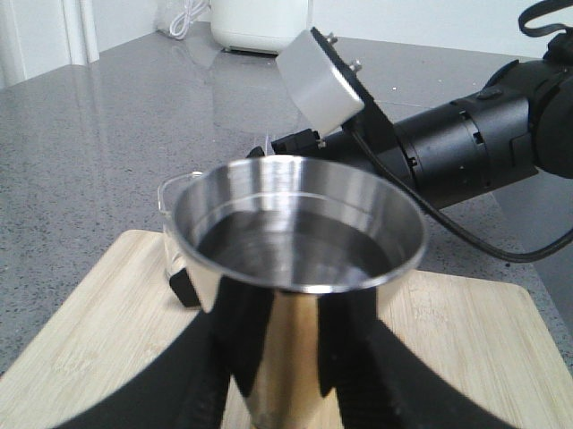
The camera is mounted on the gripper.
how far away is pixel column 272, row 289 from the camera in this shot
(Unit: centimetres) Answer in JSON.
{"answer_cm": 6.4}
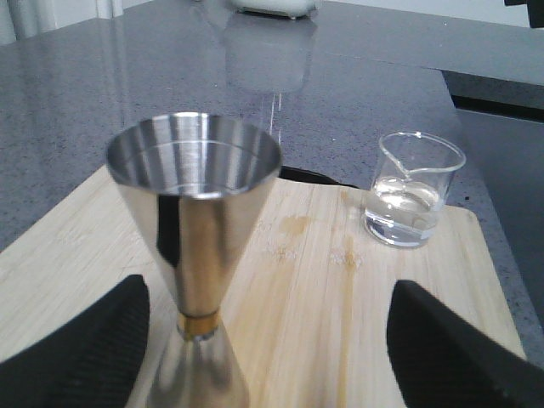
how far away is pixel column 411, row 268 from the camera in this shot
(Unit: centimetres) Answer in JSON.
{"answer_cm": 25.7}
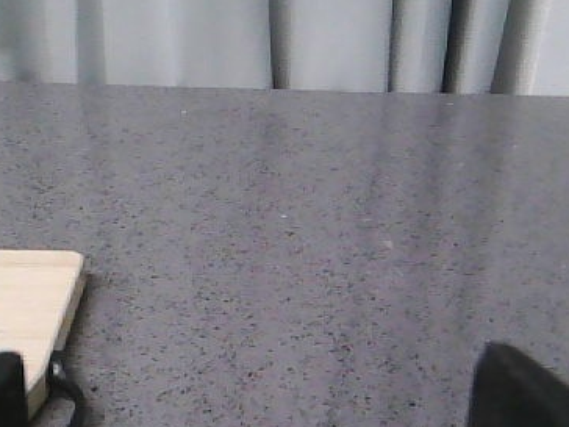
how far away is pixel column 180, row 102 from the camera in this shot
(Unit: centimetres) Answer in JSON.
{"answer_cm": 68.8}
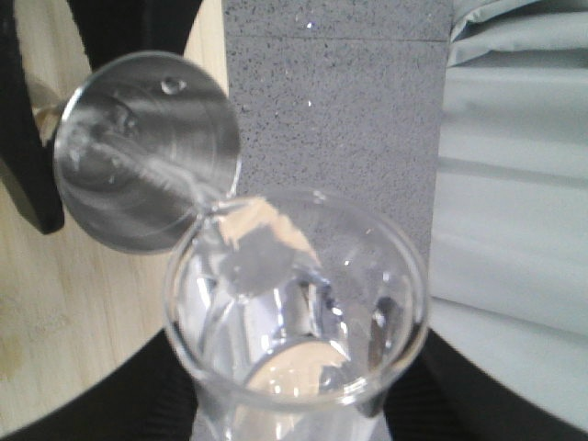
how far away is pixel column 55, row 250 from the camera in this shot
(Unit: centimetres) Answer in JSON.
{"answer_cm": 22.8}
